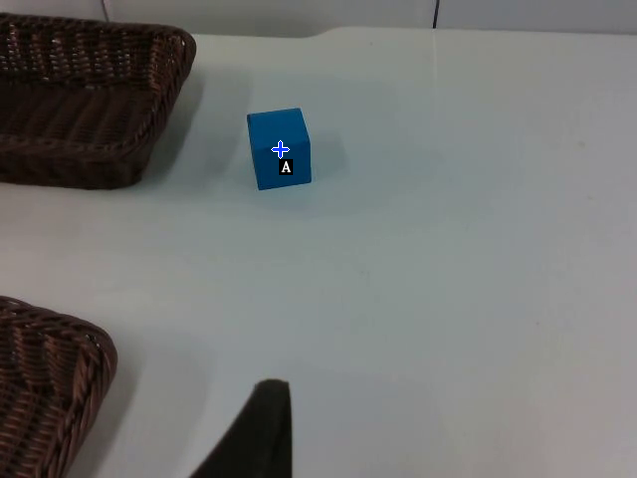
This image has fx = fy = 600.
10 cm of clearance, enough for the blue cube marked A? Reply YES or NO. YES
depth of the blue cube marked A 51 cm
